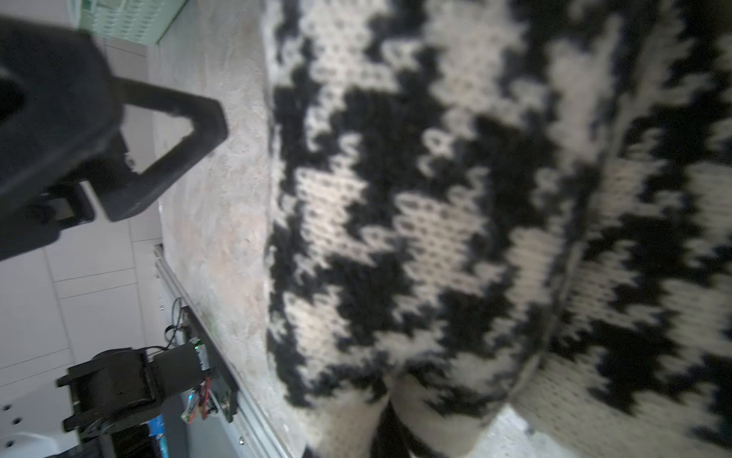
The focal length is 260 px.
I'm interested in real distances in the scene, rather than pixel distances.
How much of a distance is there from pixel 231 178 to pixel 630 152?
0.296 meters

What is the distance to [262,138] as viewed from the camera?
0.224m

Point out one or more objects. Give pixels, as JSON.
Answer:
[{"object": "fabric", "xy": [436, 199]}]

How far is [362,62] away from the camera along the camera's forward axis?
48 millimetres

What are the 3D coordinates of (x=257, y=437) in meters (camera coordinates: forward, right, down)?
(0.324, -0.125, 0.233)

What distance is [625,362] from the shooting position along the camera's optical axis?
72 mm

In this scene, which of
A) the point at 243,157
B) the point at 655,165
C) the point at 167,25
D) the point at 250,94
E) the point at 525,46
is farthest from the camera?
the point at 167,25

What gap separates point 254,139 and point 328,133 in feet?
0.701

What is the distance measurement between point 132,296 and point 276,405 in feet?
1.796

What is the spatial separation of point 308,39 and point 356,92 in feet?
0.046

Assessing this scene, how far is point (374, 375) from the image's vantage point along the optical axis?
0.066 m

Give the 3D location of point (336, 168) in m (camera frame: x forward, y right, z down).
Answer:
(0.051, -0.004, -0.013)

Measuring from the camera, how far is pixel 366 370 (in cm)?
6.4

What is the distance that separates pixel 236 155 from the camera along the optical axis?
10.33 inches

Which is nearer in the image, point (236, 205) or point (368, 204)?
point (368, 204)

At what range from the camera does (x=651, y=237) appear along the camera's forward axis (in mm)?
71

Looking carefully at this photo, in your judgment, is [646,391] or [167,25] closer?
[646,391]

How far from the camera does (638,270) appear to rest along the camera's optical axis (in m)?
0.072
